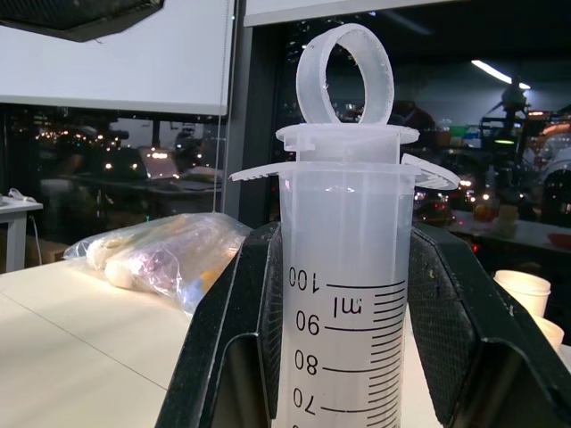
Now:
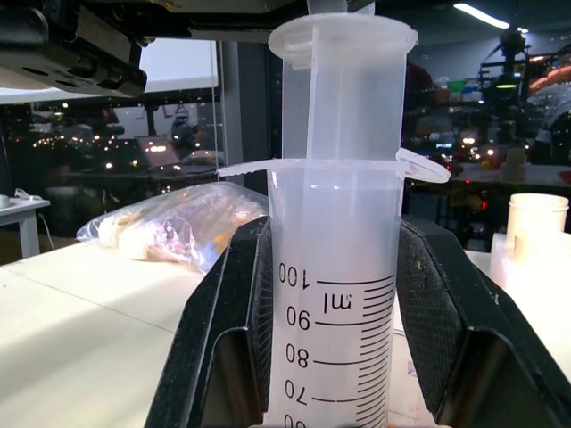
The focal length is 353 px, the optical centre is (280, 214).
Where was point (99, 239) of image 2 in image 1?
[86, 259]
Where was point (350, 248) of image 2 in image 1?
moved
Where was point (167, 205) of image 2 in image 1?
[158, 233]
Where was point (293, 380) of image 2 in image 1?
moved
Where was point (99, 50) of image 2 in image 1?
moved
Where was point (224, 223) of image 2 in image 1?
[213, 259]
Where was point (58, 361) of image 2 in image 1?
[25, 405]
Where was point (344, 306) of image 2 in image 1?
moved
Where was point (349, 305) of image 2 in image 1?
moved
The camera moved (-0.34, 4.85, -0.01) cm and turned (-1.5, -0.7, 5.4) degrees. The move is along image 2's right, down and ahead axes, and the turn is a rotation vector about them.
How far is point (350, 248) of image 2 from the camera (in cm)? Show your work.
Same point in image 1: it moved, so can't triangulate
Depth ≈ 8.3 cm
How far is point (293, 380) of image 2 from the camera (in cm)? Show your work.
Same point in image 1: it moved, so can't triangulate
Depth ≈ 8.9 cm
